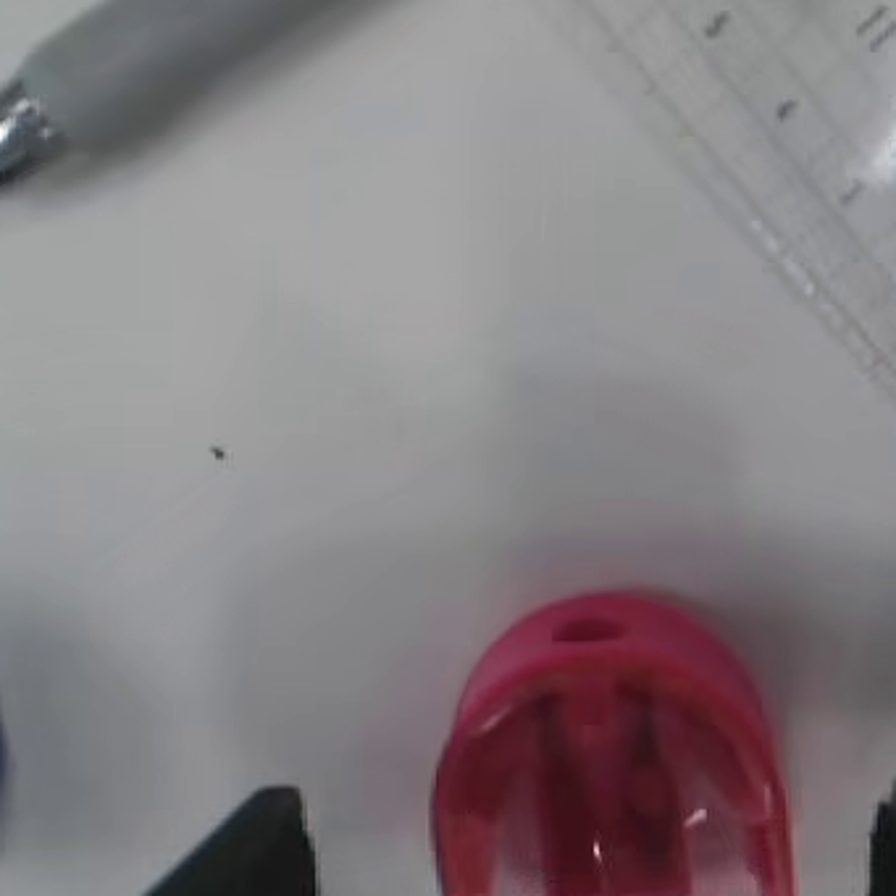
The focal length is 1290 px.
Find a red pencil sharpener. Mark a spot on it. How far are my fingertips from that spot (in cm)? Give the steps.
Where the fingertips would meet: at (588, 820), depth ≈ 12.1 cm
Red pencil sharpener: at (613, 842), depth ≈ 13.2 cm
Ahead = object depth - fingertip depth = 13.2 - 12.1 = 1.1 cm
Right of the fingertips ≈ 0.3 cm
Down from the fingertips ≈ 0.4 cm
Total distance = √(ahead² + right² + down²) = √(1.1² + 0.3² + 0.4²) = 1.2 cm
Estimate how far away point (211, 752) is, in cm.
14.9
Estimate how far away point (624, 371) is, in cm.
13.4
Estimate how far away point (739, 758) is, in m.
0.13
